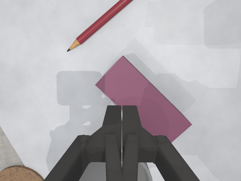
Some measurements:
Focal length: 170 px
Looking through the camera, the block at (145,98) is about 208mm away.
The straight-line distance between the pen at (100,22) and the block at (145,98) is 112mm.
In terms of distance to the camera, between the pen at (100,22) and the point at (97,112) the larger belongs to the point at (97,112).
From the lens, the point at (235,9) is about 220mm away.
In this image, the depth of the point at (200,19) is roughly 224mm.
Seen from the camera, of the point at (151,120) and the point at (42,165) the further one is the point at (42,165).
